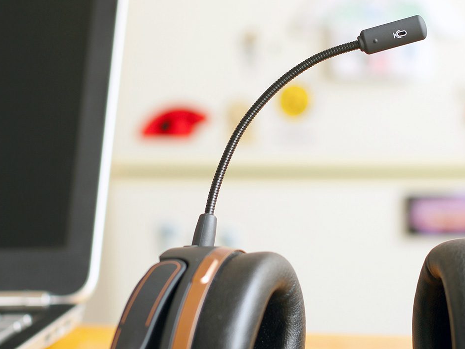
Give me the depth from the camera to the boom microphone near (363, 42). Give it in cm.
around 37.6 cm
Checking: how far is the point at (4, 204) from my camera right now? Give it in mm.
around 453 mm
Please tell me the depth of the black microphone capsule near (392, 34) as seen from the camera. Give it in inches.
around 14.8 in
